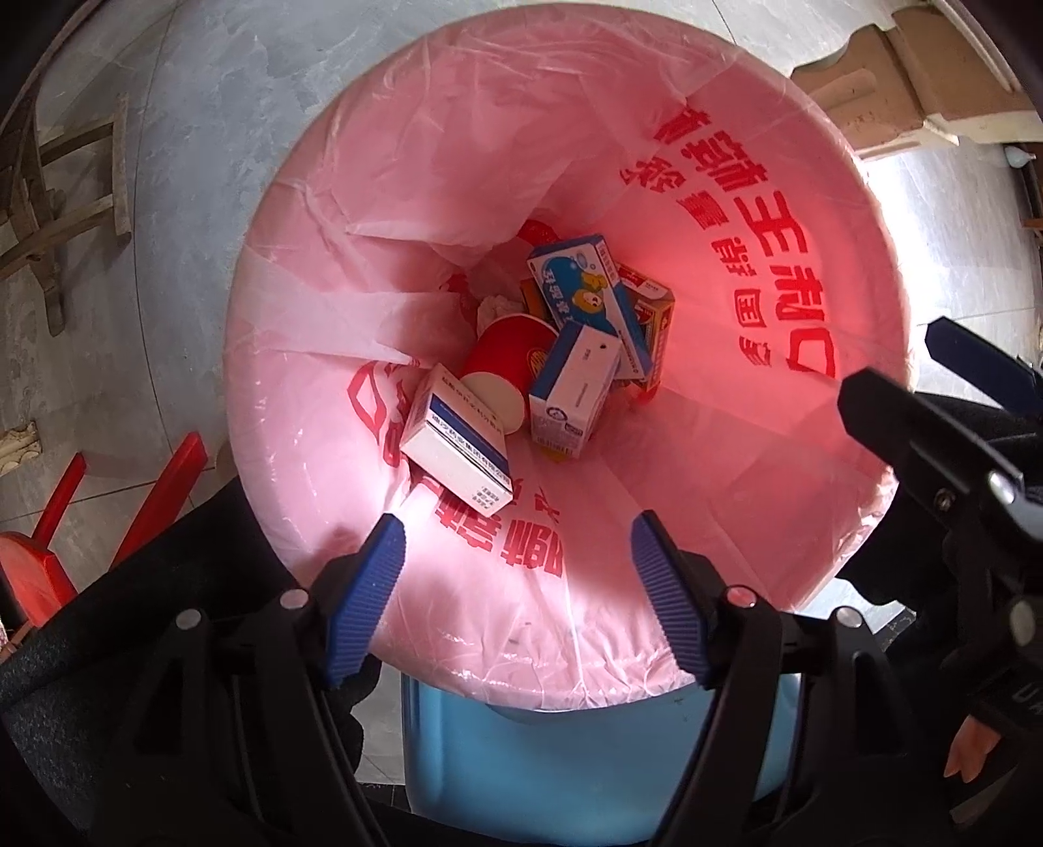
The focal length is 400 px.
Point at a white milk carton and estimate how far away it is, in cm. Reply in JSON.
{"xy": [573, 389], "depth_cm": 24.6}
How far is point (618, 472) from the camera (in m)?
0.28
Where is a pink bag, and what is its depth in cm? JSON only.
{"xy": [750, 273], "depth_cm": 18.3}
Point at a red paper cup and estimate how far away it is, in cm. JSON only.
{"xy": [502, 372], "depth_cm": 25.4}
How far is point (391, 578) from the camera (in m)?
0.10
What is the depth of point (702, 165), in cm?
14.1
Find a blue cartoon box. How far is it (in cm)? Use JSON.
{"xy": [583, 294], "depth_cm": 26.4}
